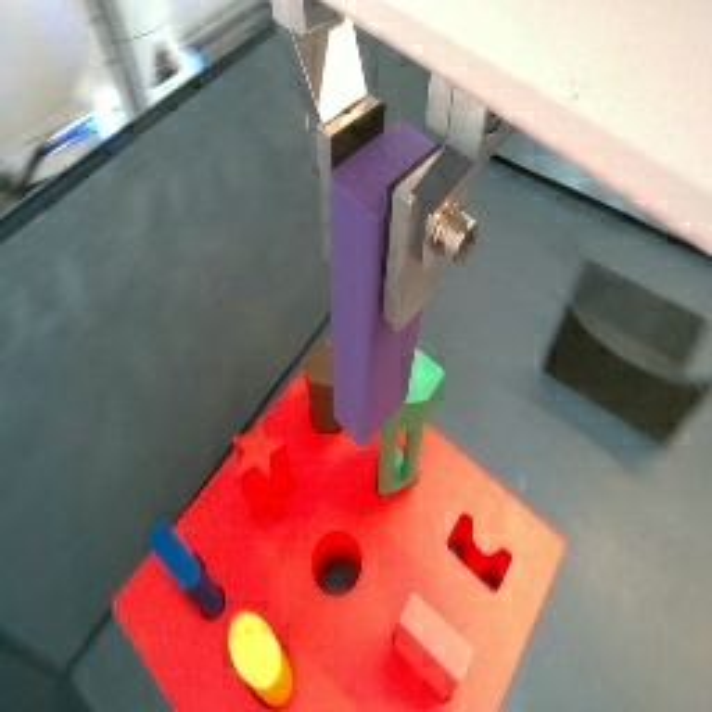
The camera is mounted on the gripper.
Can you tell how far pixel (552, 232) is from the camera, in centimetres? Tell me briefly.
The distance between the lens and pixel (552, 232) is 54.0 centimetres.
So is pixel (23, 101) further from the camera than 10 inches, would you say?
yes
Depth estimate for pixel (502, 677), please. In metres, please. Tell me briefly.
The distance between the lens and pixel (502, 677) is 0.274 metres.
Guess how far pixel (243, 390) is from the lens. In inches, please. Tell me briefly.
Along the camera's viewing axis, pixel (243, 390) is 16.4 inches out.
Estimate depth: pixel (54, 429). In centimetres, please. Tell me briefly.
Pixel (54, 429) appears at a camera distance of 32.6 centimetres.
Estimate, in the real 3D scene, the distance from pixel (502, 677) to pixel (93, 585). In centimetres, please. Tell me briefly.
Pixel (502, 677) and pixel (93, 585) are 30.4 centimetres apart.
